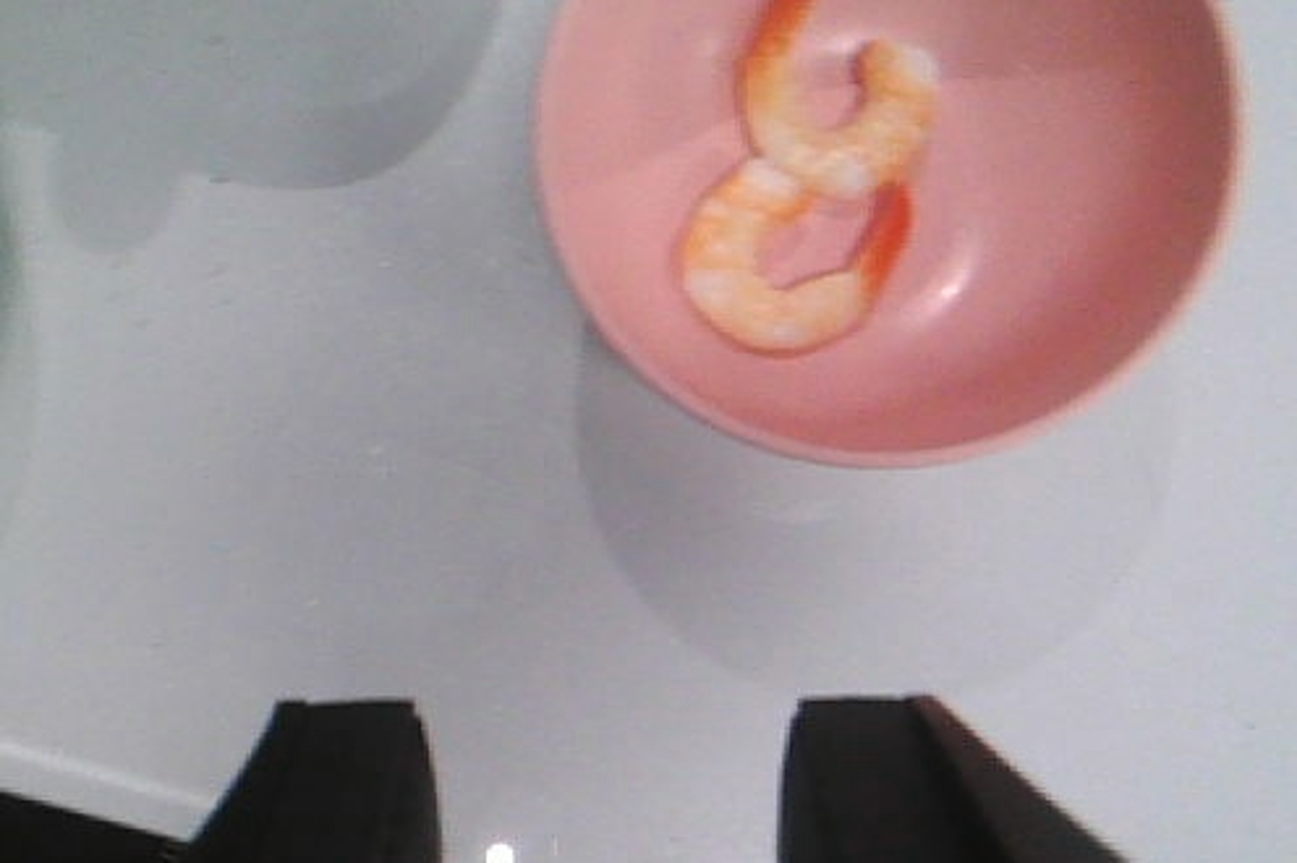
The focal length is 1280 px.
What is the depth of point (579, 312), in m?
0.307
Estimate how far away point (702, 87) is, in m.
0.297
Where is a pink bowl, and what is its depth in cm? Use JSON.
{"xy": [1070, 189], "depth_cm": 27.9}
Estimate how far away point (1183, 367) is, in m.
0.304
